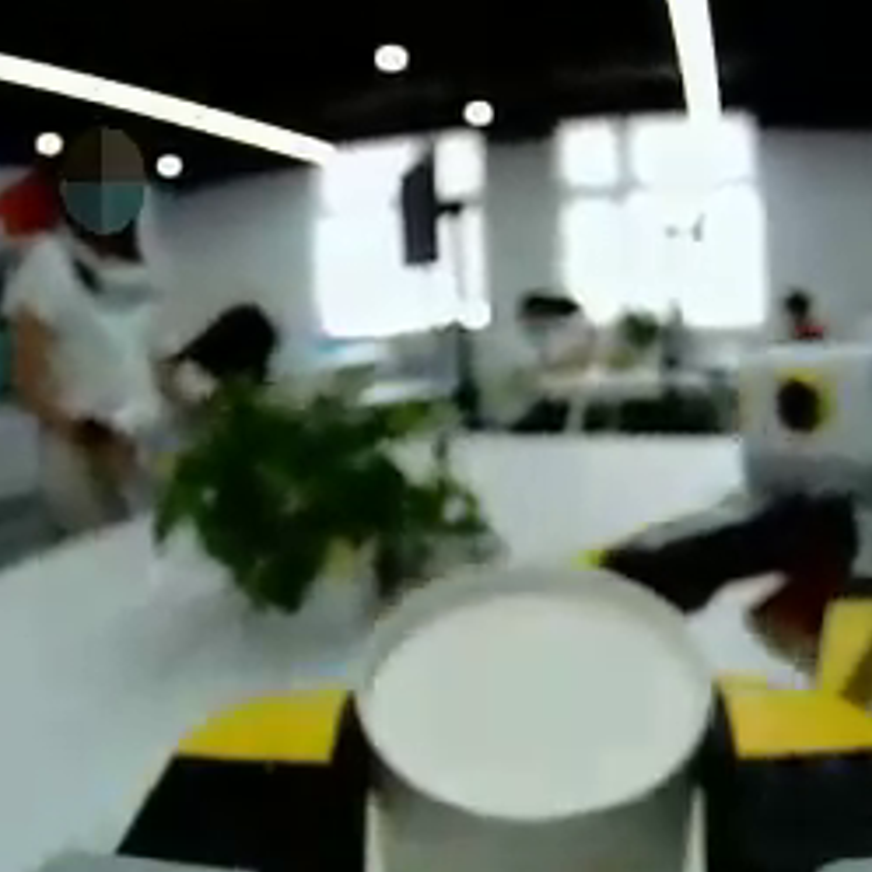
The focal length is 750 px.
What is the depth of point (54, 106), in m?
4.982
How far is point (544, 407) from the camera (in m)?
3.909
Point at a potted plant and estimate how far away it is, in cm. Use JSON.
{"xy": [295, 492], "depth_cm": 75.7}
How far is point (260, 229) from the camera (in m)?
6.440
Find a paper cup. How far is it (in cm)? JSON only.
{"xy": [537, 702], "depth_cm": 9.8}
